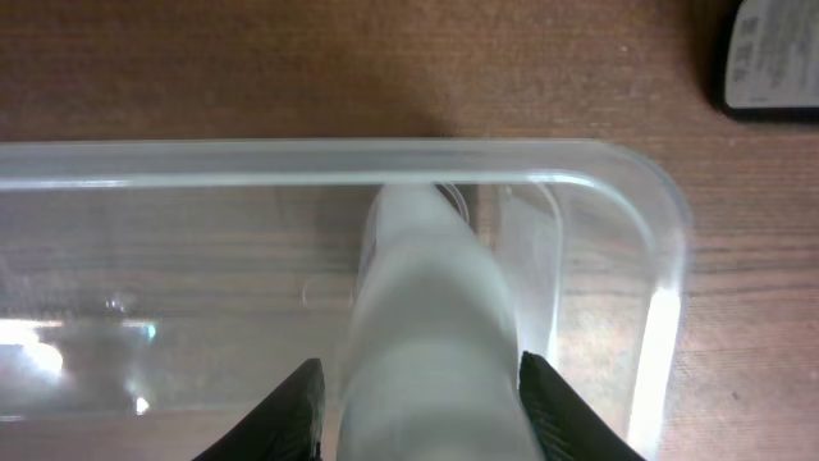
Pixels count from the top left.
lateral correction for the container at pixel [183, 251] - left
